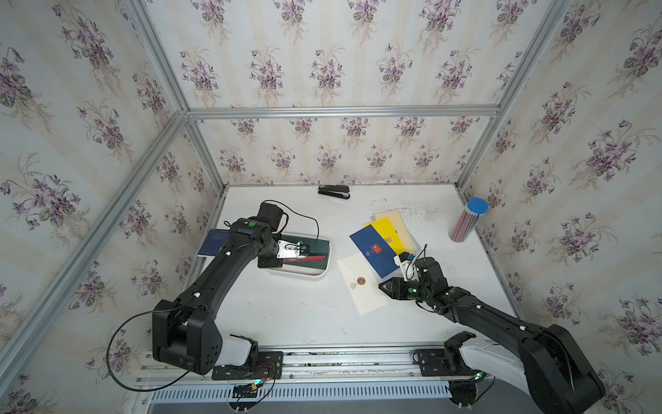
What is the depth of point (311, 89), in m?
0.93
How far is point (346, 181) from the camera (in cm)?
126.8
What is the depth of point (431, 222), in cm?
110.4
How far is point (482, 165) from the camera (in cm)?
113.2
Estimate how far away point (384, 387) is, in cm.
71.6
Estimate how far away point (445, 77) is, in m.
0.90
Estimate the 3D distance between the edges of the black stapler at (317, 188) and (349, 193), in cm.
15.7
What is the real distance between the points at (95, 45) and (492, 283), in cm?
139.4
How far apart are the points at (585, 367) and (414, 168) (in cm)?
92.5
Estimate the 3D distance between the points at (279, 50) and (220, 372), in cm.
101.6
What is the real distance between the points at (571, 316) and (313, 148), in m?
1.04
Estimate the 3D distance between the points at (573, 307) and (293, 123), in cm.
110.4
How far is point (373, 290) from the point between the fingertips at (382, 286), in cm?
5.4
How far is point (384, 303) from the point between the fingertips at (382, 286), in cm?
6.5
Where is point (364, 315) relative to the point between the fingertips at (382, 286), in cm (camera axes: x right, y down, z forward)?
-6.4, 9.2, -1.8
